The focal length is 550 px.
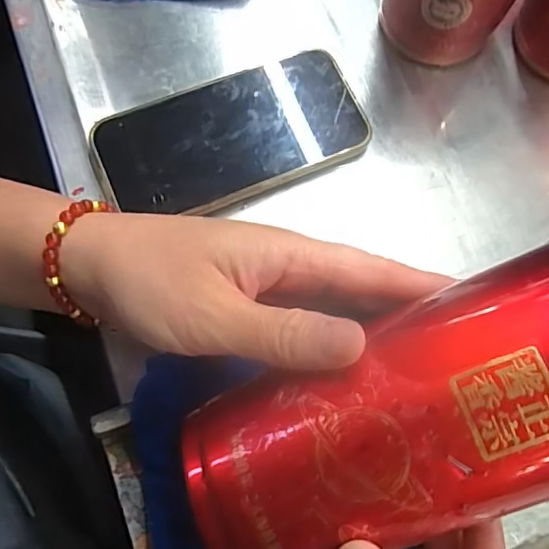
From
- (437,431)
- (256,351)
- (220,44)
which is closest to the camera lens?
(437,431)

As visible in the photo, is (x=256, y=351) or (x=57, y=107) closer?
(x=256, y=351)

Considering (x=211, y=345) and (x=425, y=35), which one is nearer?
(x=211, y=345)

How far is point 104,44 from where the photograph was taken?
0.36 m

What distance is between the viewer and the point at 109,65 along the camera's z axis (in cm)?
35.5

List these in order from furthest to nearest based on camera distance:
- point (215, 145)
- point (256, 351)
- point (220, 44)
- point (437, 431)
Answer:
point (220, 44) > point (215, 145) > point (256, 351) > point (437, 431)

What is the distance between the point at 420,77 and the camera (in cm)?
36.6

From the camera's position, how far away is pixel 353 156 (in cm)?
33.4

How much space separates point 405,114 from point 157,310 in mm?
231

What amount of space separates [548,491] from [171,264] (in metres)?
0.16

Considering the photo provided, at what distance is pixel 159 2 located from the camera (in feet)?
1.22

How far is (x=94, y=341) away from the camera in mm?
427

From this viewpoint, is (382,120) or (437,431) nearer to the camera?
(437,431)

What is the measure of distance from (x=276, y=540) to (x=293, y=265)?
100 millimetres

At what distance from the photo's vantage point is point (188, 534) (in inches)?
9.48

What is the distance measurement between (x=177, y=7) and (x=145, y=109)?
0.09 m

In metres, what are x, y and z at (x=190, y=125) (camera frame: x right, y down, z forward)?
(-0.051, -0.089, 0.329)

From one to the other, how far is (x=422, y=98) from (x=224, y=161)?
142 mm

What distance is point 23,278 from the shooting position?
0.24m

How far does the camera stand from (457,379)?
0.18 meters

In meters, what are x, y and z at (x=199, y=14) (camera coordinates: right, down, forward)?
(-0.050, -0.175, 0.369)

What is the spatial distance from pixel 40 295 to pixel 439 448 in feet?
0.60

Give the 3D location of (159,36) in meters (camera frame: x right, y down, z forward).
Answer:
(-0.076, -0.158, 0.363)
